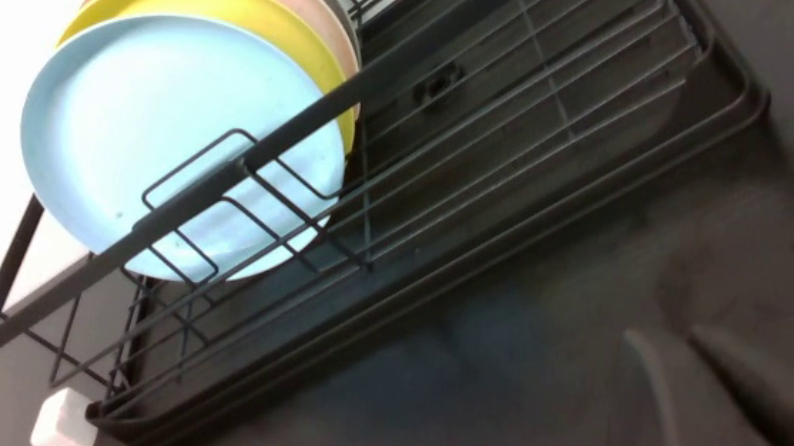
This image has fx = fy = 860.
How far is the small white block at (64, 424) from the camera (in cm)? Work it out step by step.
True size ~ 4.2 cm
Edges: (38, 415), (95, 436)
Apparent size = sqrt((95 - 38)**2 + (436 - 415)**2) = 61 px
Distance from the camera = focal length * true size / apparent size = 860 * 4.2 / 61 = 59.2 cm
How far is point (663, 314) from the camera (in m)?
0.375
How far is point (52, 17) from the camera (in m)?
0.687
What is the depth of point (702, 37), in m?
0.426
